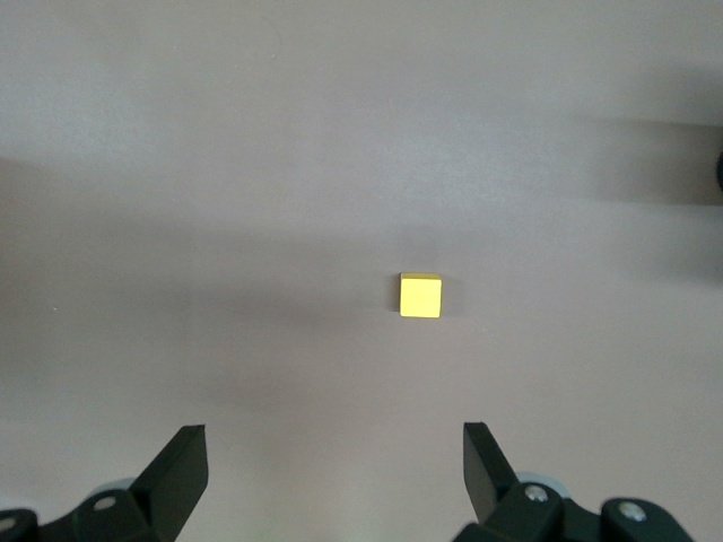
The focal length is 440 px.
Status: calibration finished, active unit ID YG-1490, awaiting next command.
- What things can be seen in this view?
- A small yellow block on a plain grey surface, black gripper fingers at the bottom, and part of a dark object at the right edge.
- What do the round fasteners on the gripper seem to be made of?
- Metal
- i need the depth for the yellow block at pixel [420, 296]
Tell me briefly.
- About 55.3 centimetres.
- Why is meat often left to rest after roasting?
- Resting helps the meat hold on to its juices when it is cut.
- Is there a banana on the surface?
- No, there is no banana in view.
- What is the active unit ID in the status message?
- YG-1490
